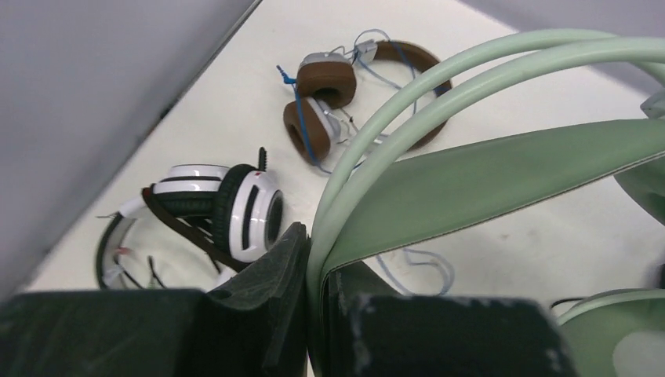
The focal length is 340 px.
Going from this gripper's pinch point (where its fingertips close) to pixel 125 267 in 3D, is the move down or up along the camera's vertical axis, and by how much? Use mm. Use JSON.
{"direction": "down", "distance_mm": 72}

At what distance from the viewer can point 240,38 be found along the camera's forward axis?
48.4 centimetres

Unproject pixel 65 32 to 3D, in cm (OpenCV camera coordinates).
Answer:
(-25.1, -15.2, 31.8)

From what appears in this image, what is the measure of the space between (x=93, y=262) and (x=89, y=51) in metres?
0.24

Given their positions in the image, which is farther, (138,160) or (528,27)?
(528,27)

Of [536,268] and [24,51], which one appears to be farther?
[536,268]

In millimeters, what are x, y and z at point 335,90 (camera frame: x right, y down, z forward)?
(6, -125, 415)

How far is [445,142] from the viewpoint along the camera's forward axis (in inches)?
17.49

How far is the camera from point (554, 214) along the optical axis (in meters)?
0.42

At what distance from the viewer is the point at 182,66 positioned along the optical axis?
0.47 metres

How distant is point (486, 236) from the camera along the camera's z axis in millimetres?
415

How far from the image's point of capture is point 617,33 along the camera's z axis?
1.386 ft

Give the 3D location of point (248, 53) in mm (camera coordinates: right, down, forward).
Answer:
(-116, -197, 478)

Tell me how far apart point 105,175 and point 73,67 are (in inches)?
5.92

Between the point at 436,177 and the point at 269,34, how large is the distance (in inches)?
17.80

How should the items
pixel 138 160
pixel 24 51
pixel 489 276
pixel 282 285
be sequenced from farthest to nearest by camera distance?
1. pixel 138 160
2. pixel 489 276
3. pixel 24 51
4. pixel 282 285

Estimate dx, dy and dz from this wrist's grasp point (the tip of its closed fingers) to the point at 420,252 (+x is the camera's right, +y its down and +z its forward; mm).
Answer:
(114, 55, 260)

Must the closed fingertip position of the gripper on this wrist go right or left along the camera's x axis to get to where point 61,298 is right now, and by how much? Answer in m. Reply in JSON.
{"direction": "left", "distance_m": 0.022}

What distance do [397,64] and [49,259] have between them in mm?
509

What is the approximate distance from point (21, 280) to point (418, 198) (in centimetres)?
51.4

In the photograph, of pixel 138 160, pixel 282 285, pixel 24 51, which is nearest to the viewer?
pixel 282 285

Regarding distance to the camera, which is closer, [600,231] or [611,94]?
[600,231]

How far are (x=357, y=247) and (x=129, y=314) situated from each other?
73mm

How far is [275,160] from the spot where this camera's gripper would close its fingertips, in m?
0.30

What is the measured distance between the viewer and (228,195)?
1.055ft

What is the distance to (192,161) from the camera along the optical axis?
1.438ft

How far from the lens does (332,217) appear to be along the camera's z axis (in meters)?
0.10
